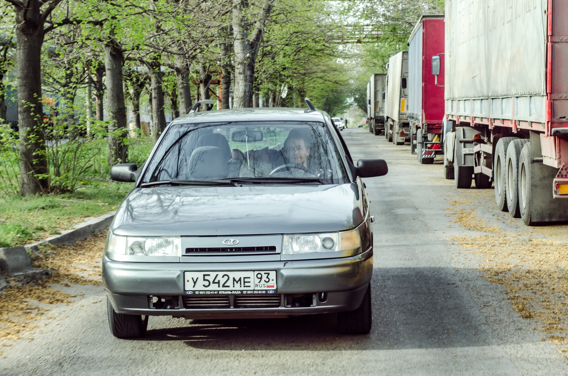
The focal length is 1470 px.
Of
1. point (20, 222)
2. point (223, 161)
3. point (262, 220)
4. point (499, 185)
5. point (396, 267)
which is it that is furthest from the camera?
point (499, 185)

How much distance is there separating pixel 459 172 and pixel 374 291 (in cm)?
1664

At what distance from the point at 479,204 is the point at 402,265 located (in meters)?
9.61

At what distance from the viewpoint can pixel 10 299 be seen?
11.6 m

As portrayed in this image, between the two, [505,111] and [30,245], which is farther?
[505,111]

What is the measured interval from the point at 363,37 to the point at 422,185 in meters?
49.0

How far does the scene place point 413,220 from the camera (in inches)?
792

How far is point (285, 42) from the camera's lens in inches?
2448

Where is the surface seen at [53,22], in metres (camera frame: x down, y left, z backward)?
(-2.81, 3.90, -24.98)

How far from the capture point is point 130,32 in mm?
30062

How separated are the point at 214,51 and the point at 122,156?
922 cm

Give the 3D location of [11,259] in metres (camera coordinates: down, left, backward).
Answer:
(0.64, 2.44, -13.18)

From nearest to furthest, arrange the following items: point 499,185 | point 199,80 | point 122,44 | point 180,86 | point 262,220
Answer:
point 262,220 < point 499,185 < point 122,44 < point 180,86 < point 199,80

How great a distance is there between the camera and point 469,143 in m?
27.7

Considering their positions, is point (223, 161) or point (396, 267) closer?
point (223, 161)

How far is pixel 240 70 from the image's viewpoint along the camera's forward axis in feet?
136

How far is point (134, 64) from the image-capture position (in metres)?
49.6

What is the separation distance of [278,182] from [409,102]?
123 feet

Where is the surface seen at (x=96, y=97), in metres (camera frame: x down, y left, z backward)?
(-4.09, 8.48, -66.75)

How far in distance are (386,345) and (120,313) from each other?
1.60m

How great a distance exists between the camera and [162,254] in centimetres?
837

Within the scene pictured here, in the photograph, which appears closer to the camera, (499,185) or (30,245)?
(30,245)

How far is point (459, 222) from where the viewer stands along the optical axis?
770 inches
